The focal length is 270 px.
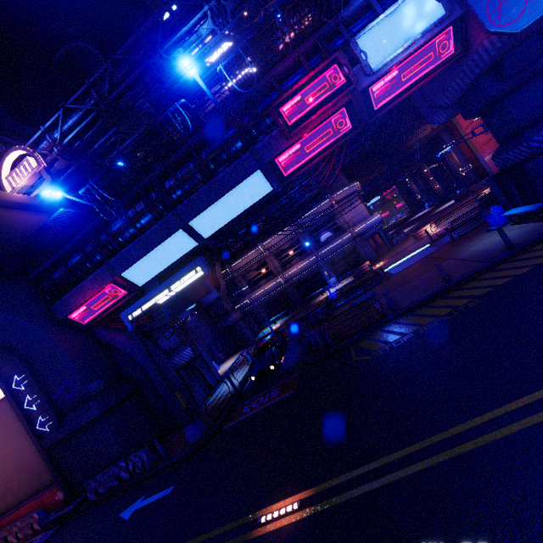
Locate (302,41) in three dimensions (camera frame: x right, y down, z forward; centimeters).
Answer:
(135, -1002, 1180)

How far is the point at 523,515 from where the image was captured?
382cm

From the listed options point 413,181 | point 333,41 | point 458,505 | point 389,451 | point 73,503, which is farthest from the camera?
point 413,181

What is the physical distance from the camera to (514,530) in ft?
12.2

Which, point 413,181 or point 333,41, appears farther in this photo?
point 413,181

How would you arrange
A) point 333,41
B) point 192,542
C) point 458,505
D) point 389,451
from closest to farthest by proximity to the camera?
point 458,505 → point 389,451 → point 192,542 → point 333,41

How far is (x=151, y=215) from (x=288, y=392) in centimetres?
1135

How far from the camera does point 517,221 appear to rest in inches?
574

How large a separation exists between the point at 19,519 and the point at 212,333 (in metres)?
19.3

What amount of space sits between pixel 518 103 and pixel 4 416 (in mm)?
33962

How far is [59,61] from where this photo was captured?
36.3 meters

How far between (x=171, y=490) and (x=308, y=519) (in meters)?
7.30

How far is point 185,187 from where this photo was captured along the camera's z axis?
13992 mm

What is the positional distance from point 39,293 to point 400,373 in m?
19.3

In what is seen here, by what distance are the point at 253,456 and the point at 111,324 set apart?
12249mm

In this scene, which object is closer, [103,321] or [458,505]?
[458,505]

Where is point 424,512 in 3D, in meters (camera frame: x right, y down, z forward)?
(2.59, 4.07, 4.60)

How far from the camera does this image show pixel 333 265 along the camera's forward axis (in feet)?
109

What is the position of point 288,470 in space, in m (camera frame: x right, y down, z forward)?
(0.46, 5.56, 7.59)

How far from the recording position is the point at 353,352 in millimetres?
12281

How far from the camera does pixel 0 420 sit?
17.4 metres

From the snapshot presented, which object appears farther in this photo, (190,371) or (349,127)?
(190,371)

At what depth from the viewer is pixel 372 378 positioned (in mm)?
9359
